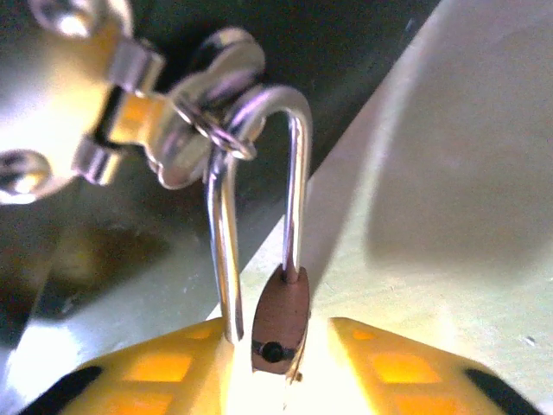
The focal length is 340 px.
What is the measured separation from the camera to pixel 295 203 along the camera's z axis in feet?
0.272

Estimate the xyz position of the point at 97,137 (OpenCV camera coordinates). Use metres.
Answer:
(-0.026, -0.010, 0.049)

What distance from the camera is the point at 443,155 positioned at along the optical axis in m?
0.083

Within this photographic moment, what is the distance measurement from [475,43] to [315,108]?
39 millimetres

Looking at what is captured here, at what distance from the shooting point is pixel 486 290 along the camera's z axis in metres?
0.081

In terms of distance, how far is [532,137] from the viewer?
7.4 centimetres

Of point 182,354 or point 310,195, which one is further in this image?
point 310,195

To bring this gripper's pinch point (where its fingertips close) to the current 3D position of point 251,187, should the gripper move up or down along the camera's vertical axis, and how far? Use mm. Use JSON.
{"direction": "up", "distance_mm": 35}

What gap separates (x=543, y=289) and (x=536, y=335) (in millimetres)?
11

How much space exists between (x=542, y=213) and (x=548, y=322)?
0.025 metres

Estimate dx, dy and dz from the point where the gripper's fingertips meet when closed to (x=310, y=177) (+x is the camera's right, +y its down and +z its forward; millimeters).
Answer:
(9, -39, 6)

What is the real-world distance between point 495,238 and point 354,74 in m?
0.051

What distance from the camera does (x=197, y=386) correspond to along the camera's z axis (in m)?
0.062

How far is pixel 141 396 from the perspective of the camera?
0.058 metres

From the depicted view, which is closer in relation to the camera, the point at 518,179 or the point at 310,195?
the point at 518,179

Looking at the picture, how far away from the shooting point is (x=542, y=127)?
0.073m

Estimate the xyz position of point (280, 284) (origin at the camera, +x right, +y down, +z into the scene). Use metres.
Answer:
(0.001, 0.021, 0.093)

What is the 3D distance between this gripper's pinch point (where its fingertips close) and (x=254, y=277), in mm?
23

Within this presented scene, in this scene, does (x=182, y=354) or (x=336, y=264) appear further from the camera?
(x=336, y=264)

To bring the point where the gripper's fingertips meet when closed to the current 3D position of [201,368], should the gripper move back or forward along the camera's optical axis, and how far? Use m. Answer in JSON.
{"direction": "back", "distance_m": 0.029}

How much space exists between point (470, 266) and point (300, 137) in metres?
0.052

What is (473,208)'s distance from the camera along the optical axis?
0.081 m

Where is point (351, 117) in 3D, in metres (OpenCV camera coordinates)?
(0.020, -0.025, 0.093)

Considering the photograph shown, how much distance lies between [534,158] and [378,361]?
55 millimetres

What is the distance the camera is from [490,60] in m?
0.076
